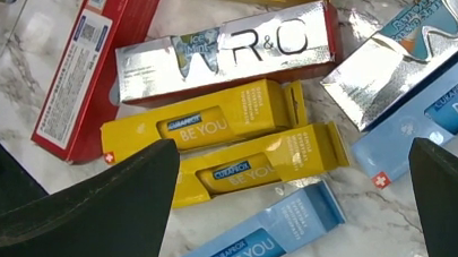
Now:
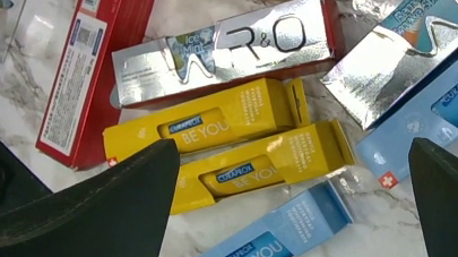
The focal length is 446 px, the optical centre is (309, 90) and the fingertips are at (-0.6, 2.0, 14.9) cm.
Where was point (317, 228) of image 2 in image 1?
[310, 226]
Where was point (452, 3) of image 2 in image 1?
[447, 15]
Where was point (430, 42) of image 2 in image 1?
[425, 50]
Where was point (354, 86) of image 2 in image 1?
[352, 89]
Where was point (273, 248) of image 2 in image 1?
[265, 245]
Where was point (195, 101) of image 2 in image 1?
[195, 99]
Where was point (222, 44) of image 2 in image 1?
[226, 45]
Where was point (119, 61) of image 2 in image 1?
[122, 58]
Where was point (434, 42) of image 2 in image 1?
[430, 50]
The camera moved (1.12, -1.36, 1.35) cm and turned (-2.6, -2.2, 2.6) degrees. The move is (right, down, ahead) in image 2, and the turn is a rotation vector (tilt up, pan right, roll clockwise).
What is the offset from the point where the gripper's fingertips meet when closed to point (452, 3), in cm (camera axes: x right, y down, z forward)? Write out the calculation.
Same point in image 1: (447, 15)
Lens distortion: small
Corrected for the turn = (447, 15) rotated by (2.6, 2.2, -2.6) degrees = (463, -14)
Parallax in y = -14 - 3 = -17 px
Pixels from centre = -14 - 90 = -104 px
Depth = (focal length * move down - pixels from centre * move ahead) / parallax = (446 * (-1.36) - (-104) * 1.35) / (-17) = (-606.56 - (-140.4)) / (-17) = -466.16 / (-17) = 27.4 cm
Right of the camera = (x - centre x) * depth / focal length = (452 - 309) * 27.4 / 446 = 8.8 cm
Down from the camera = (y - centre y) * depth / focal length = (3 - 90) * 27.4 / 446 = -5.3 cm
From the fingertips = (right, down, depth) - fingertips = (8.8, -5.3, 27.4) - (-0.6, 2.0, 14.9) = (9.4, -7.3, 12.5) cm
Between the fingers? no
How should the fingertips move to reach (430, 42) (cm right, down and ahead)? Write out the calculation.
Same point in image 1: (425, 50)
Lens distortion: small
Corrected for the turn = (425, 50) rotated by (2.6, 2.2, -2.6) degrees = (442, 23)
Parallax in y = 23 - 42 = -19 px
Pixels from centre = 23 - 90 = -67 px
Depth = (focal length * move down - pixels from centre * move ahead) / parallax = (446 * (-1.36) - (-67) * 1.35) / (-19) = (-606.56 - (-90.45)) / (-19) = -516.11 / (-19) = 27.2 cm
Right of the camera = (x - centre x) * depth / focal length = (430 - 309) * 27.2 / 446 = 7.4 cm
Down from the camera = (y - centre y) * depth / focal length = (42 - 90) * 27.2 / 446 = -2.9 cm
From the fingertips = (right, down, depth) - fingertips = (7.4, -2.9, 27.2) - (-0.6, 2.0, 14.9) = (8.0, -4.9, 12.3) cm
Between the fingers? no
